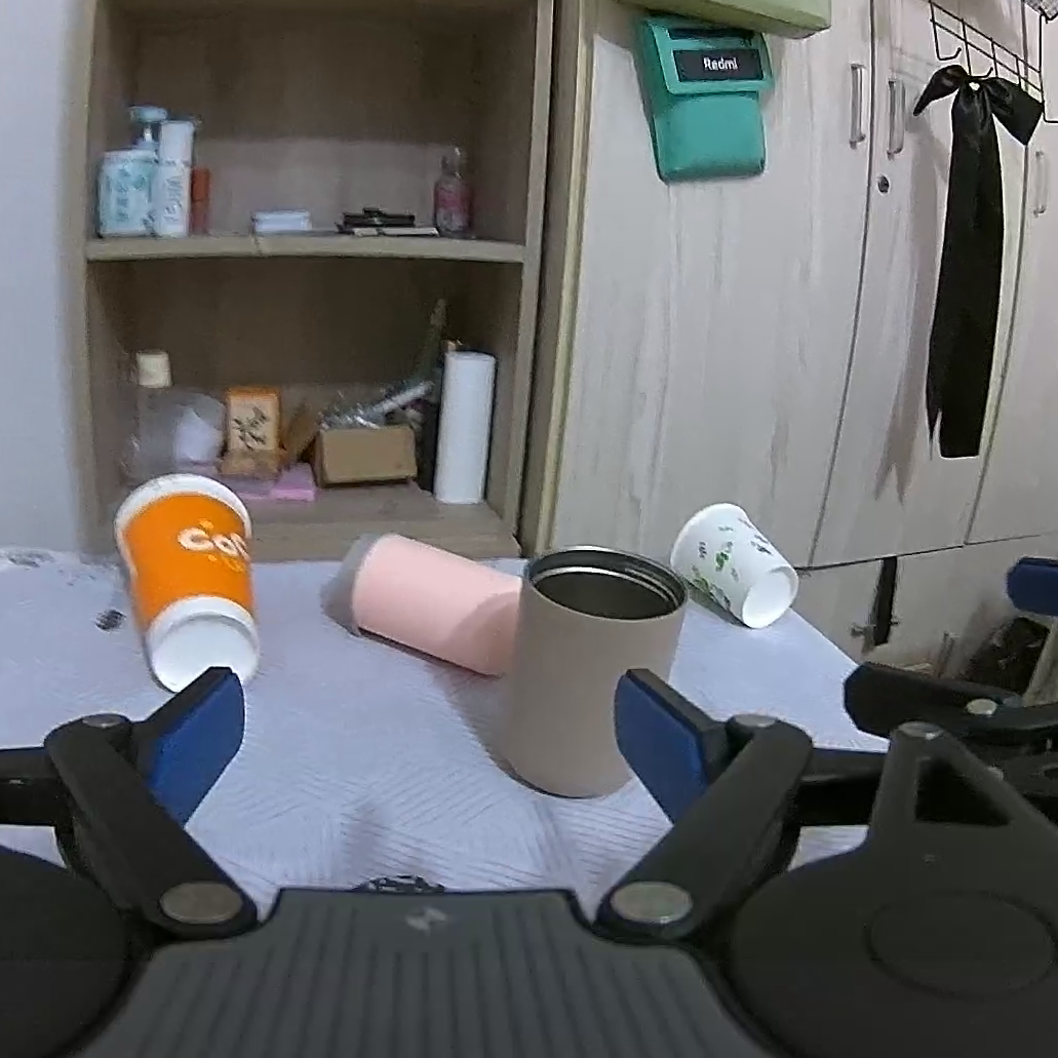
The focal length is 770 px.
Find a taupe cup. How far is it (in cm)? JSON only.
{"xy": [625, 597], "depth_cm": 36.5}
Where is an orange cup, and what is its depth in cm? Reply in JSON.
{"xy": [181, 529], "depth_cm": 44.2}
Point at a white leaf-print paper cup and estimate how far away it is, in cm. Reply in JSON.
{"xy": [721, 551], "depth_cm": 52.8}
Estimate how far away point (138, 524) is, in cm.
45.9
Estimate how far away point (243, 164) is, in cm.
94.5
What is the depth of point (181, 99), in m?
0.89
